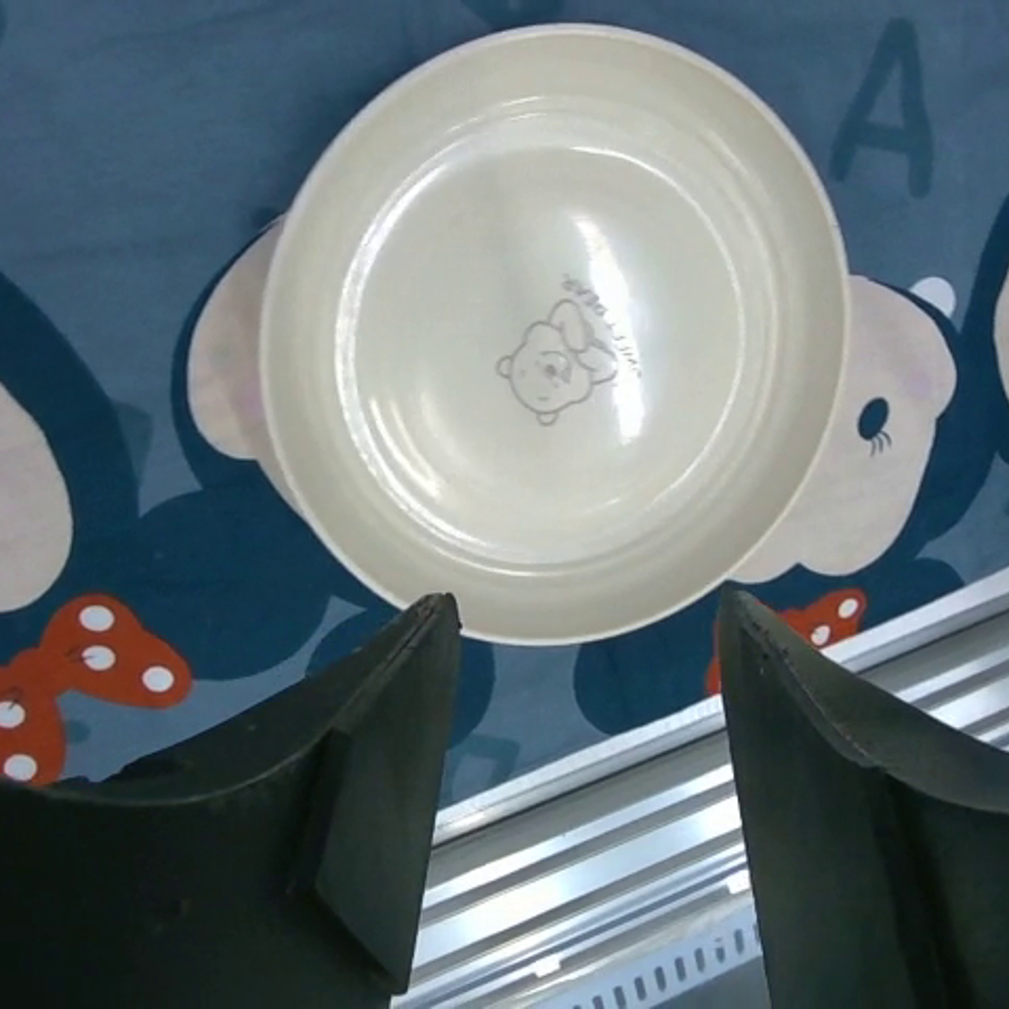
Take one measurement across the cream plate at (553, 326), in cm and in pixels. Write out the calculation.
Real size ≈ 19.4 cm
Opposite edges: (263, 334), (843, 334)
Apparent size = 843 − 263 = 580 px
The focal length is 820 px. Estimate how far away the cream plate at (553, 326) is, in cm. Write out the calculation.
Depth = focal length × real size ÷ apparent size = 820 × 19.4 ÷ 580 = 27.4 cm
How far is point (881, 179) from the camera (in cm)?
30.2
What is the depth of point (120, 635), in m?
0.27
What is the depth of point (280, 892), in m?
0.07
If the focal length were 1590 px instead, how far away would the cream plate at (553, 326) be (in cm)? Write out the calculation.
Depth = focal length × real size ÷ apparent size = 1590 × 19.4 ÷ 580 = 53.2 cm
